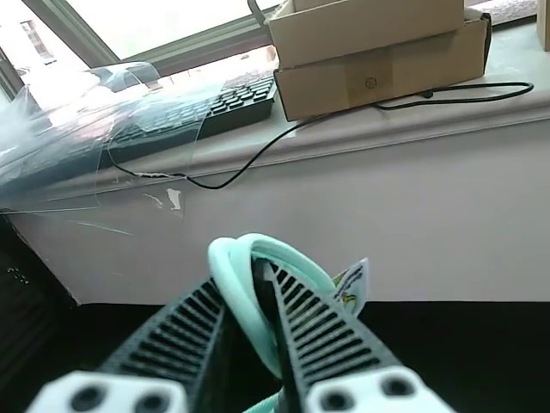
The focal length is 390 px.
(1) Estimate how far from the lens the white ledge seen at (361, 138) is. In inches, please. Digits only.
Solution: 15.2
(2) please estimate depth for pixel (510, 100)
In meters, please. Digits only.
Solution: 0.338
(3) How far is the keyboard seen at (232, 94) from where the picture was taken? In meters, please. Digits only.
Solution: 0.495
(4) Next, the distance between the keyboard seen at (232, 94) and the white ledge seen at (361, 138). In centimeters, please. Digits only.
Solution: 19.2
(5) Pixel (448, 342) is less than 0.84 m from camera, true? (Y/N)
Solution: Y
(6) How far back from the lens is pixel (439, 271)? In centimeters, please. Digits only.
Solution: 48.7
